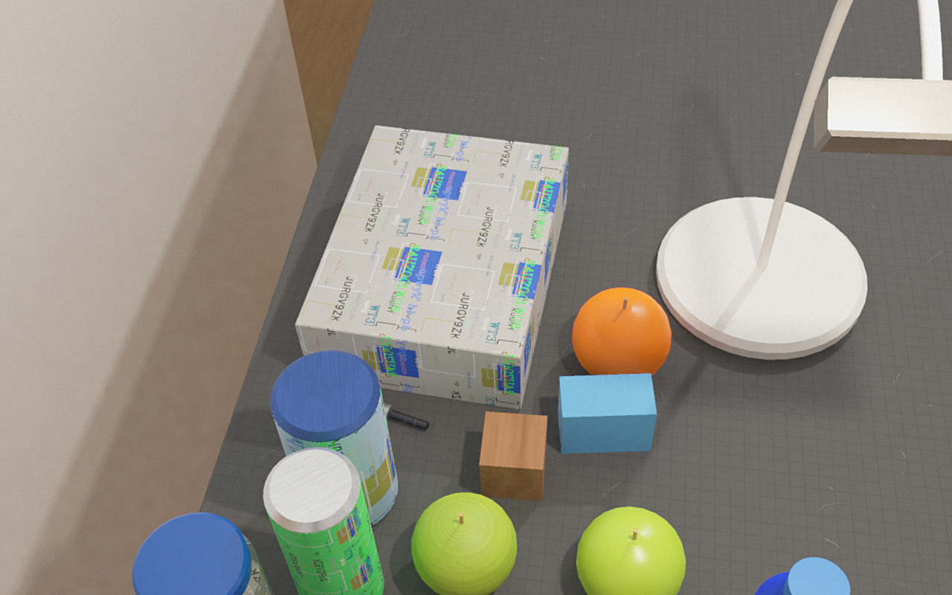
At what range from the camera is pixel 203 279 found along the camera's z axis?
1631mm

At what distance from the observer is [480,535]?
2.114ft

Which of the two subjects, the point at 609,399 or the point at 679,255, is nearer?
the point at 609,399

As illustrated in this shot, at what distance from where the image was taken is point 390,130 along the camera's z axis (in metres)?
0.872

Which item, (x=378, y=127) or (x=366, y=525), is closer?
(x=366, y=525)

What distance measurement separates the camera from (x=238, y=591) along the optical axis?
0.583 m

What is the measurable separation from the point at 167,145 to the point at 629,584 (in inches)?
41.09

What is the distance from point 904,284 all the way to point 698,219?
0.542 feet

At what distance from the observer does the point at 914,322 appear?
2.650ft

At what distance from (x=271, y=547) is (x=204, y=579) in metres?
0.128

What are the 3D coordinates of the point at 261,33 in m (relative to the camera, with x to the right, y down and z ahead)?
(-0.358, -0.441, 1.791)

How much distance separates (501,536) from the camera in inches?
25.64

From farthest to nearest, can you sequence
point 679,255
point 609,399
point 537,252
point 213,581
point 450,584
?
point 679,255
point 537,252
point 609,399
point 450,584
point 213,581

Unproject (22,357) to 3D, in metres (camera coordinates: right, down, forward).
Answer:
(-0.482, 0.064, 1.141)

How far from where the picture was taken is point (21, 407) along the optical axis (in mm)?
1148

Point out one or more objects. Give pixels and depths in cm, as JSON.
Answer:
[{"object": "box", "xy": [441, 263], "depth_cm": 77.8}, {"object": "block", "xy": [606, 413], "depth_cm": 71.1}]

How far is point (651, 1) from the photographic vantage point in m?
1.075

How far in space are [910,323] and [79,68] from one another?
2.992 ft
